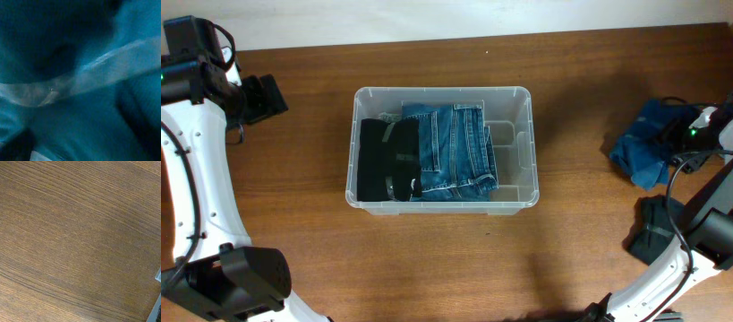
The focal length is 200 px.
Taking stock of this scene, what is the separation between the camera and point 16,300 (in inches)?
13.18

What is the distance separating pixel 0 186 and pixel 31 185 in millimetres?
53

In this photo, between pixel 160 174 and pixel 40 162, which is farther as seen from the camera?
pixel 160 174

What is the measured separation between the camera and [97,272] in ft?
1.156

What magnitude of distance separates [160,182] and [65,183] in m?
0.168

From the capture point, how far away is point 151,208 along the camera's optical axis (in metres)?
0.364

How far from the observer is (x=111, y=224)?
1.166 feet

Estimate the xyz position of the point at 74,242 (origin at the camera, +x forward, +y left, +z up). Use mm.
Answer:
(347, 10, -1)

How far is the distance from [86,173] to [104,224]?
0.095m

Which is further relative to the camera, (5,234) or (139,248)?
(139,248)

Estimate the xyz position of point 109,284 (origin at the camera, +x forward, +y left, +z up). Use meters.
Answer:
(0.355, -0.050, -0.077)

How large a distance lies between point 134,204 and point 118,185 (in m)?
0.044

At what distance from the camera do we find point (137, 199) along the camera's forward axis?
36.1 cm

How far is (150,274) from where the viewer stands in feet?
1.194

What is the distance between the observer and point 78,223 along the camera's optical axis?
348 mm

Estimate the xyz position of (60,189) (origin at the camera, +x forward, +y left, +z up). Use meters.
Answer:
(0.344, 0.035, 0.090)

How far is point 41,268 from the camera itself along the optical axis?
0.340m

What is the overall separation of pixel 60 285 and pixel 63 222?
111 mm

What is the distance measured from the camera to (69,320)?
1.137 ft

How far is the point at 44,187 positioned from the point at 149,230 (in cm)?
19.9
